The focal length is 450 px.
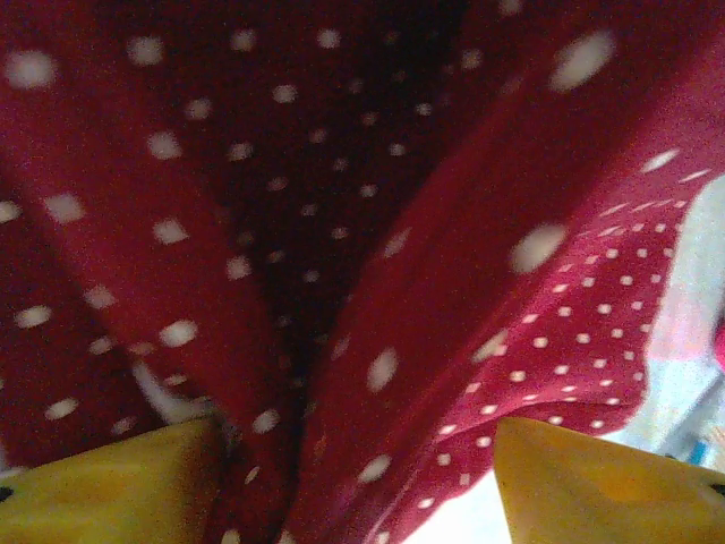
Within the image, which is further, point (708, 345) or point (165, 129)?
point (708, 345)

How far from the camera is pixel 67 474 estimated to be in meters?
0.067

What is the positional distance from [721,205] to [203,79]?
438 mm

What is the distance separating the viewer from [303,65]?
0.263 ft

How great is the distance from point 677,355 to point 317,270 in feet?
1.466

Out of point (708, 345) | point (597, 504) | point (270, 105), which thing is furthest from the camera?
point (708, 345)

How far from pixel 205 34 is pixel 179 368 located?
5.7 cm

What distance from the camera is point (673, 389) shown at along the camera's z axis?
0.437 m

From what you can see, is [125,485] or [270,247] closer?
[125,485]

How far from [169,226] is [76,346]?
2.8 cm

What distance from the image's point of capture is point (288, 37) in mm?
78

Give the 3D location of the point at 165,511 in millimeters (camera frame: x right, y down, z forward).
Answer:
(-29, 36, 66)

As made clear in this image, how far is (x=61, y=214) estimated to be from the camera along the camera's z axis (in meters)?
0.066

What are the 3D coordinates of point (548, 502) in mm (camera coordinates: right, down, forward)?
(30, 36, 69)

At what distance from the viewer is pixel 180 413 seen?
8.8 cm

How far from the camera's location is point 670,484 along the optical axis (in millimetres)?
64

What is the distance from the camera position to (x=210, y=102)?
0.248ft

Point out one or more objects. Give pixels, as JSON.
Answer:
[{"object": "red skirt", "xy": [373, 296]}]
